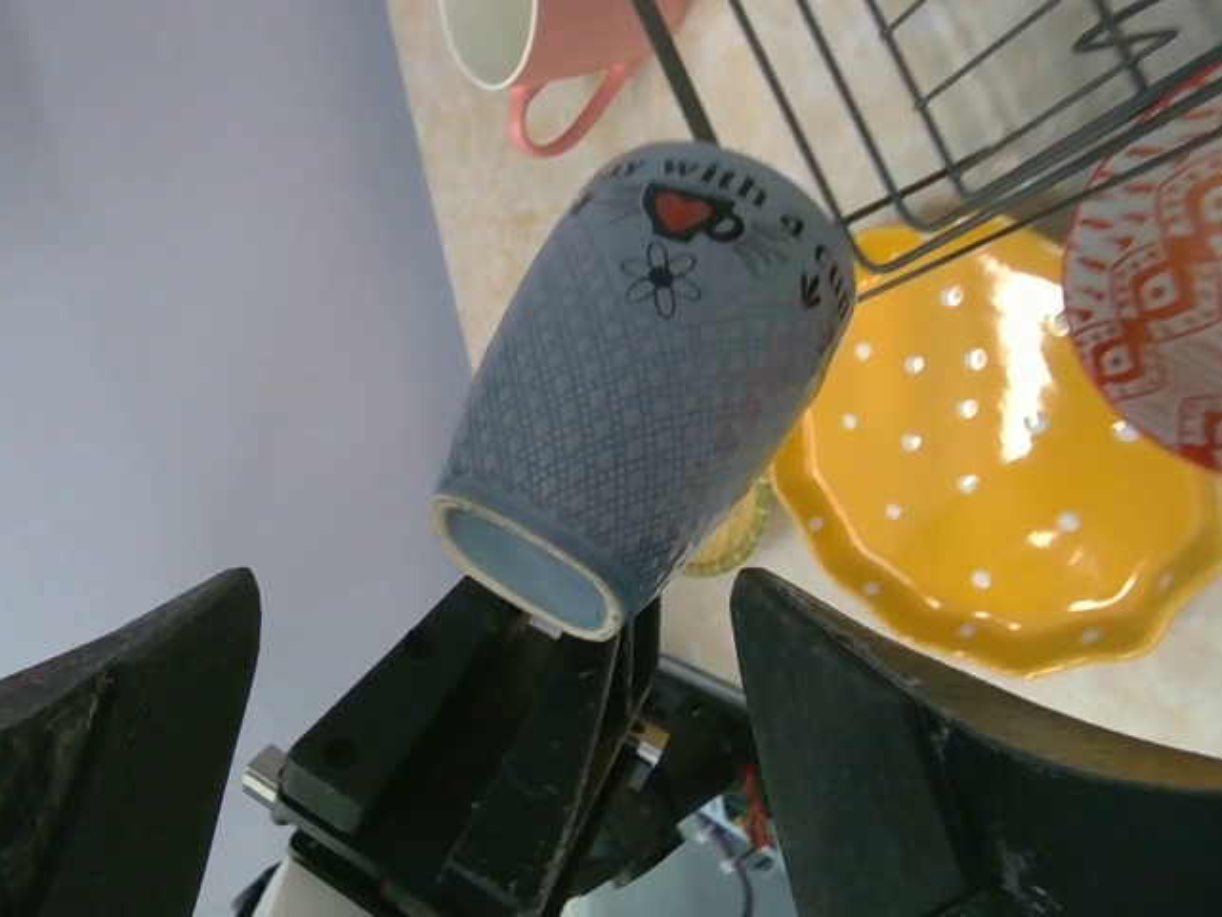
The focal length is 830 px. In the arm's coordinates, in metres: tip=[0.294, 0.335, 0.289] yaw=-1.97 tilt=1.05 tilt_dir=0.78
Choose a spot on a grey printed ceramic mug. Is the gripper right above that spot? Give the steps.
Grey printed ceramic mug: at (676, 314)
Going straight down, the gripper lands at: (1103, 346)
Gap right in the image: about -0.003 m
Gap up in the image: about 0.042 m
Image right, in the arm's axes = (cos(yaw), sin(yaw)) = (cos(-1.97), sin(-1.97)) = (-0.389, -0.921)
Image up, in the arm's axes = (-sin(yaw), cos(yaw)) = (0.921, -0.389)
Move = gap right * image right + gap up * image up = -0.003 * (-0.389, -0.921) + 0.042 * (0.921, -0.389) = (0.040, -0.014) m
Goal = tip + move = (0.294, 0.335) + (0.040, -0.014) = (0.334, 0.321) m
Distance to move = sqrt(0.040^2 + (-0.014)^2) = 0.042 m
Lined up (within 0.02 m)? 0.042 >= 0.02, so no
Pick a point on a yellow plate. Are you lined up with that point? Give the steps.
Yellow plate: at (1020, 530)
Going straight down, the gripper lands at: (1103, 346)
Gap right in the image: about -0.022 m
Gap up in the image: about -0.098 m
Image right, in the arm's axes = (cos(yaw), sin(yaw)) = (cos(-1.97), sin(-1.97)) = (-0.389, -0.921)
Image up, in the arm's axes = (-sin(yaw), cos(yaw)) = (0.921, -0.389)
Move = gap right * image right + gap up * image up = -0.022 * (-0.389, -0.921) + (-0.098) * (0.921, -0.389) = (-0.082, 0.058) m
Goal = tip + move = (0.294, 0.335) + (-0.082, 0.058) = (0.212, 0.393) m
Distance to move = sqrt((-0.082)^2 + 0.058^2) = 0.100 m
Lined up (within 0.02 m)? 0.100 >= 0.02, so no
